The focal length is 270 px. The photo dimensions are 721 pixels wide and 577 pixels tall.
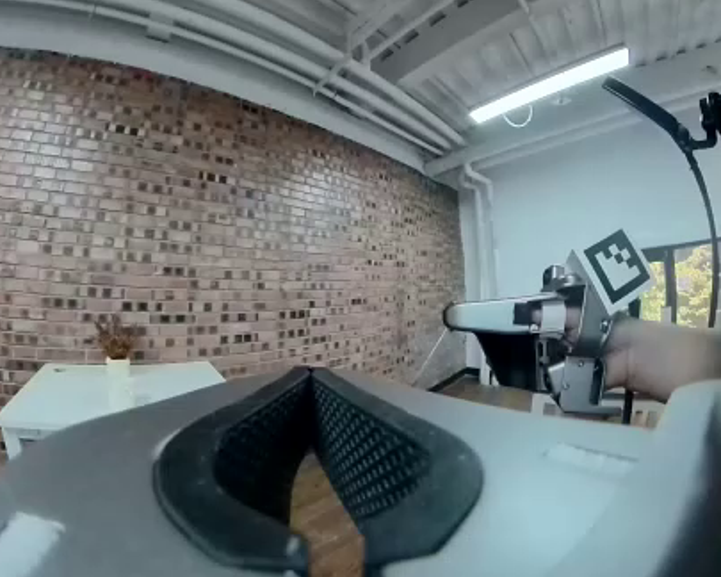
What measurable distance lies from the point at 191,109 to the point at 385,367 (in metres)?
2.339

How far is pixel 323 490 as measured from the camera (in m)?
1.267

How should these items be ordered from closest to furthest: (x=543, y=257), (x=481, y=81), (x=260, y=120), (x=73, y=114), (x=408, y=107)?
(x=73, y=114), (x=260, y=120), (x=408, y=107), (x=481, y=81), (x=543, y=257)

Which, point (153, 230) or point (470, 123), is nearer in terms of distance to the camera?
point (153, 230)

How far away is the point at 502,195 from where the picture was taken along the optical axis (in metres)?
2.812

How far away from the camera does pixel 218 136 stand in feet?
4.093

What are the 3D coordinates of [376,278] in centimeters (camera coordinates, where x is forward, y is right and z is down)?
(219.7, 13.1, -7.8)

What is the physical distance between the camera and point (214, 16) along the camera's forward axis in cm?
83.8

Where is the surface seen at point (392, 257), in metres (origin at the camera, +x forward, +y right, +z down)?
(2.356, 0.282, -0.268)

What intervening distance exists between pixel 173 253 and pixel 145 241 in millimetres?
156

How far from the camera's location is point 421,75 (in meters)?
1.711

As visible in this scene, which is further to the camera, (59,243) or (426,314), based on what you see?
(426,314)

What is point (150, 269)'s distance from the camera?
104.4 cm

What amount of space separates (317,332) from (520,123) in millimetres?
2672

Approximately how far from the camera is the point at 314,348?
1.756 metres

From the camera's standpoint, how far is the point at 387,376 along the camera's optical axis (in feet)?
7.495

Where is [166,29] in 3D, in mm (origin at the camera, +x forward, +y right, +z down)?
(763, -961, -1347)

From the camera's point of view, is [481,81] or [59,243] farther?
[481,81]

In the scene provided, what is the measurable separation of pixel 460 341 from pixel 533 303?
10.778 feet

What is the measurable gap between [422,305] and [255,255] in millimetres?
1755

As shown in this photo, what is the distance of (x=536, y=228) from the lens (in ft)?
8.526

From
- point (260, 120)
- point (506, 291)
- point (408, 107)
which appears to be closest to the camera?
point (260, 120)

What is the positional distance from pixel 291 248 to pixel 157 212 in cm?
81.3
